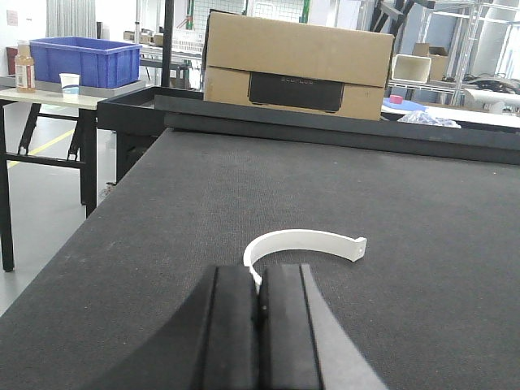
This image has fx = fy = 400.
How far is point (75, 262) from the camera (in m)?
0.416
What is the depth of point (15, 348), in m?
0.301
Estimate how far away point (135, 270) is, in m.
0.412
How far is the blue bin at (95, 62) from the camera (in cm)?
163.0
